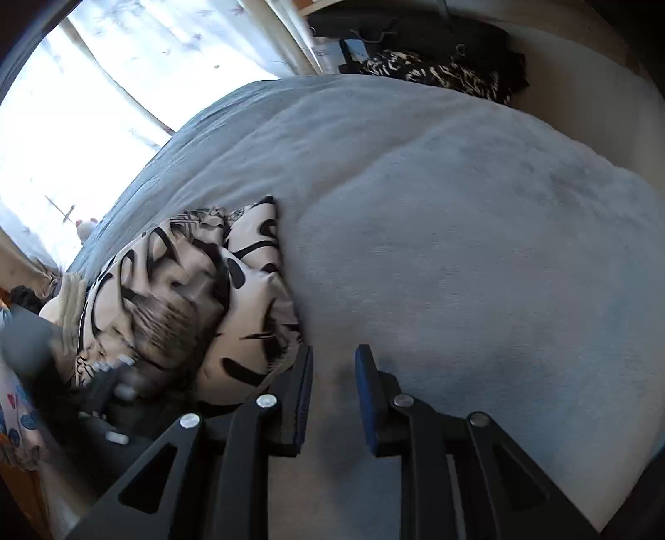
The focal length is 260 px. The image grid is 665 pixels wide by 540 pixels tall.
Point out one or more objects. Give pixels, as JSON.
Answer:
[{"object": "dark clutter", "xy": [437, 70]}]

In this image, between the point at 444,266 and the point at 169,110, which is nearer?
the point at 444,266

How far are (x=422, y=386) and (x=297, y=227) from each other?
170mm

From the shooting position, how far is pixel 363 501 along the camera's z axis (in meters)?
0.099

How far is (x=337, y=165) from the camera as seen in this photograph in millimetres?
258

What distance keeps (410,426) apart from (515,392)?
7.7 cm

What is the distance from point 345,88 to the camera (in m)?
0.386

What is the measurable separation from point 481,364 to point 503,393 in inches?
0.85

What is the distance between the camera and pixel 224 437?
64 mm

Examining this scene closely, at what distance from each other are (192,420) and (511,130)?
1.191 ft

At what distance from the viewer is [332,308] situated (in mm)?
171

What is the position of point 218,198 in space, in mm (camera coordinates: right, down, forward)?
(-165, -127, 327)

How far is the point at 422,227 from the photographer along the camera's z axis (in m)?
0.176

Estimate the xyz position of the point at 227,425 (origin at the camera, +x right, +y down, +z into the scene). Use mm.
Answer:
(-34, 45, 69)

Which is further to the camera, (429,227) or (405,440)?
(429,227)

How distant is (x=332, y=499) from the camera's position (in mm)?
103

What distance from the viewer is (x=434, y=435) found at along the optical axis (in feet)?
0.201

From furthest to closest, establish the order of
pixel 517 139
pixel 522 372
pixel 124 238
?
1. pixel 124 238
2. pixel 517 139
3. pixel 522 372
